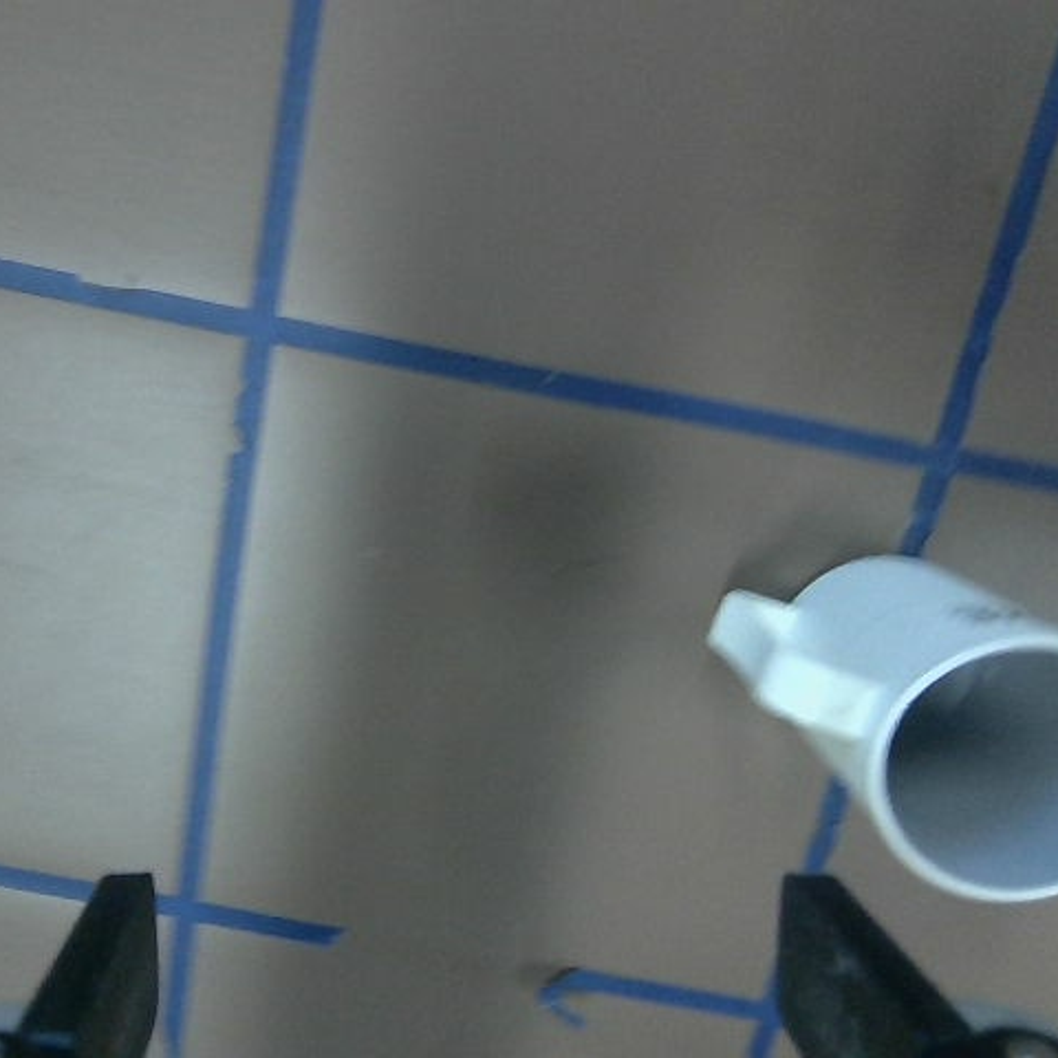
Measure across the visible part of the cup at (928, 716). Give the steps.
True span ≈ 7.1 cm
Endpoints: (848, 788), (1037, 619)
Apparent span = √((1037 - 848)² + (788 - 619)²) = 254 px
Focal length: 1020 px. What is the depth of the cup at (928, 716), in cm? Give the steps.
Distance = focal length × true span / apparent span = 1020 × 7.1 / 254 = 28.5 cm
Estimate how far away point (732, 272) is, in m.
0.34
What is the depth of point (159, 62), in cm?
33.4
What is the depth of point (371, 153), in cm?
33.9
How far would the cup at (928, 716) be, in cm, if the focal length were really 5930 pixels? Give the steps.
Distance = focal length × true span / apparent span = 5930 × 7.1 / 254 = 165.8 cm
